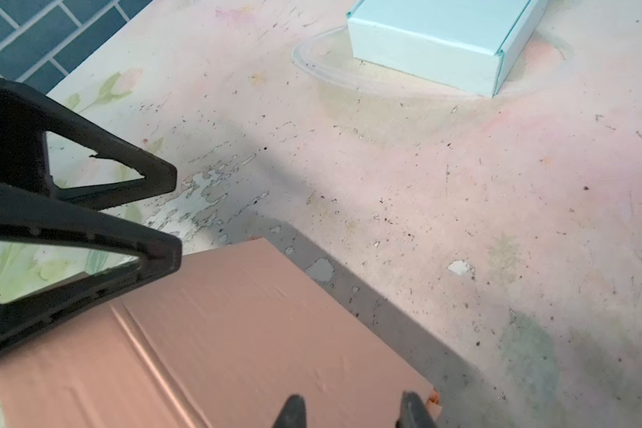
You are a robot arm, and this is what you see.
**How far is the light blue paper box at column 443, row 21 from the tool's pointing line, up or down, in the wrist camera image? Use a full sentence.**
Seen from the wrist camera, the light blue paper box at column 443, row 21 sits off the gripper axis vertically, at 9.0 centimetres up.

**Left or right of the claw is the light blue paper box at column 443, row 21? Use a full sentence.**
Compared with the jaws, the light blue paper box at column 443, row 21 is off to the right.

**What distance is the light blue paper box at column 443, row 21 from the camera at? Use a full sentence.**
The light blue paper box at column 443, row 21 has a depth from the camera of 30.2 centimetres.

